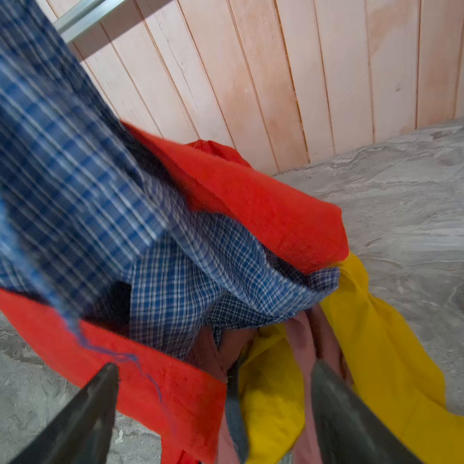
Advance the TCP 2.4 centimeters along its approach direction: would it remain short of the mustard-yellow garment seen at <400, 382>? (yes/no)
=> Yes
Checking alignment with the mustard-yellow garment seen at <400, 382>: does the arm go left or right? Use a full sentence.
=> To bring the tool in line with the mustard-yellow garment seen at <400, 382>, nudge it right.
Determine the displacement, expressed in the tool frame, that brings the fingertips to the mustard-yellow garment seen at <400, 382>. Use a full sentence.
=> The hand-frame displacement from the fingertips to the mustard-yellow garment seen at <400, 382> is 14.0 centimeters right, 9.5 centimeters down and 6.0 centimeters forward.
